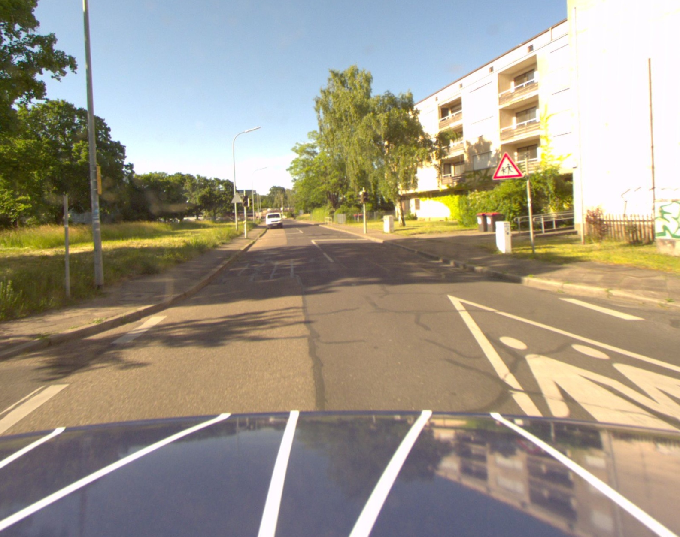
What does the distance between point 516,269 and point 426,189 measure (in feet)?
108

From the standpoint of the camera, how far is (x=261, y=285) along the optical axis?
9.94 m

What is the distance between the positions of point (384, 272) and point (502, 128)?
25483 mm

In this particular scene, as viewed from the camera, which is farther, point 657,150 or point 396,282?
point 657,150

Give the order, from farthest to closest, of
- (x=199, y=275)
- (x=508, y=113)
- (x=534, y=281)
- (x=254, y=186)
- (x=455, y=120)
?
(x=254, y=186) → (x=455, y=120) → (x=508, y=113) → (x=199, y=275) → (x=534, y=281)

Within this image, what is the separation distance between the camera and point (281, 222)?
145ft

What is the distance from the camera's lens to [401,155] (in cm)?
2657

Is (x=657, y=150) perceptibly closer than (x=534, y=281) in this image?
No

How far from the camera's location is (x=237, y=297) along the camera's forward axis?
8.44 m

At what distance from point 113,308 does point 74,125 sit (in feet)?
152

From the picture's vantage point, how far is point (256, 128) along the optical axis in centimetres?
3089

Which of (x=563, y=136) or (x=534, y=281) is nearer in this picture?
(x=534, y=281)

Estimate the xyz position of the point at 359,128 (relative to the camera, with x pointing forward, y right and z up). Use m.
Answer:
(25.15, 1.24, 9.29)

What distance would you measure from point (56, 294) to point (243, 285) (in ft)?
13.7

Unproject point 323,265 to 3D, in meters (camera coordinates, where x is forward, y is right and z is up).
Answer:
(12.45, -0.57, 0.12)

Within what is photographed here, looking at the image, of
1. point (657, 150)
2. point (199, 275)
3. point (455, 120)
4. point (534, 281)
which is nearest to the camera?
point (534, 281)

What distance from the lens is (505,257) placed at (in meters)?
12.8

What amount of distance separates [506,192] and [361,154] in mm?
9611

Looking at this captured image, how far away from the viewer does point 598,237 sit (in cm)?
1285

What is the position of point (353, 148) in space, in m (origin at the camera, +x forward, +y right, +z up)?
(26.07, 0.82, 8.17)

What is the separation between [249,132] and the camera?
3103 centimetres

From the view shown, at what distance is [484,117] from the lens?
3249 centimetres

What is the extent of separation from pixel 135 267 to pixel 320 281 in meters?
5.46
